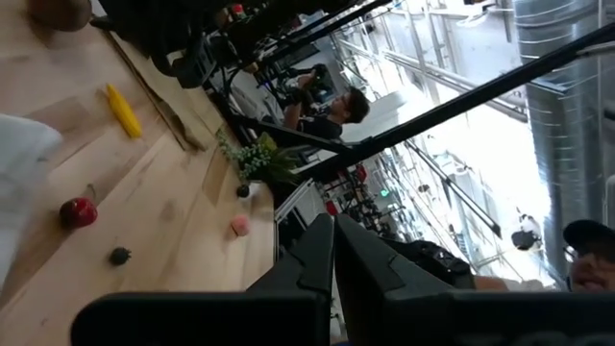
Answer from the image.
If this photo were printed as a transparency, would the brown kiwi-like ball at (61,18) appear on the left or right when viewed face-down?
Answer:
right
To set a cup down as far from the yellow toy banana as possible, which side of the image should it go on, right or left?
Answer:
right
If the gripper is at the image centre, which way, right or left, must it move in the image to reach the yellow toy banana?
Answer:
left
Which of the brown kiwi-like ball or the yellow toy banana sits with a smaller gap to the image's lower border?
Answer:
the yellow toy banana
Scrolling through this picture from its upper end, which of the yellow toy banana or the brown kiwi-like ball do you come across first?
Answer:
the brown kiwi-like ball
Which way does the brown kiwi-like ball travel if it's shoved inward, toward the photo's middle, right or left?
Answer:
right
